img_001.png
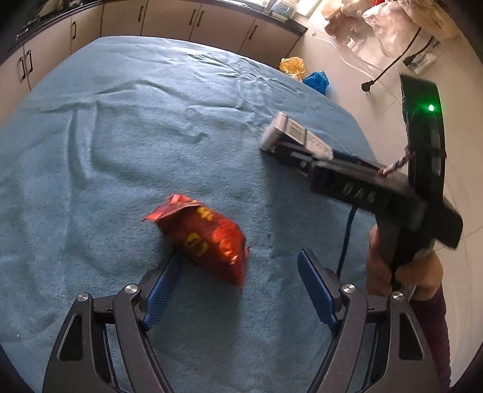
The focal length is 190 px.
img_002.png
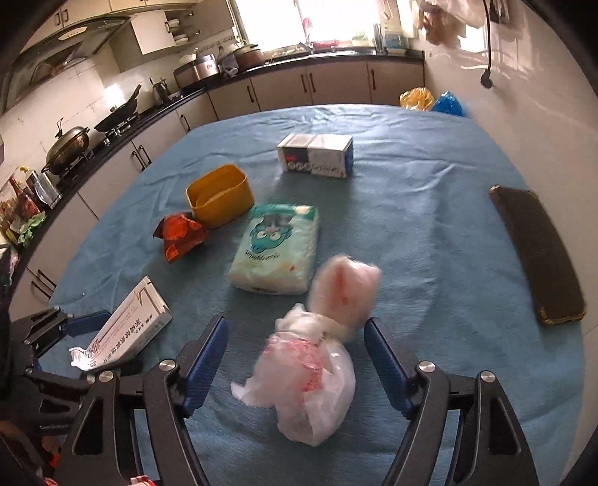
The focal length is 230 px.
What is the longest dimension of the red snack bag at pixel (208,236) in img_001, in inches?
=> 2.7 inches
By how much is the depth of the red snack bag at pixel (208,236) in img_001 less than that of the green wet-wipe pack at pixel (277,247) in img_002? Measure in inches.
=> 2.0 inches
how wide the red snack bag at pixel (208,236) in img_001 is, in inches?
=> 1.4 inches
